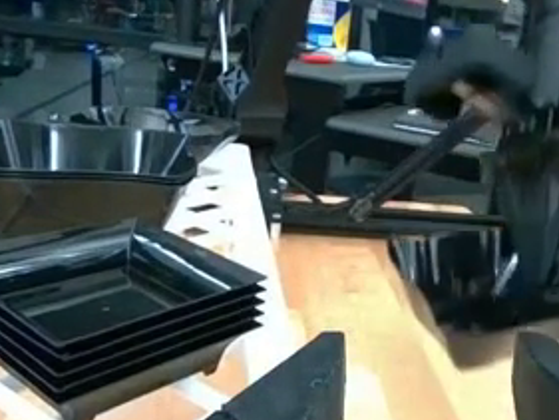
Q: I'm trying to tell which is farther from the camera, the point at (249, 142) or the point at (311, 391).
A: The point at (249, 142)
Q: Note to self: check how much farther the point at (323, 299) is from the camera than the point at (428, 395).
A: Roughly 14.5 cm
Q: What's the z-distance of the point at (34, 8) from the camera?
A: Roughly 368.5 cm
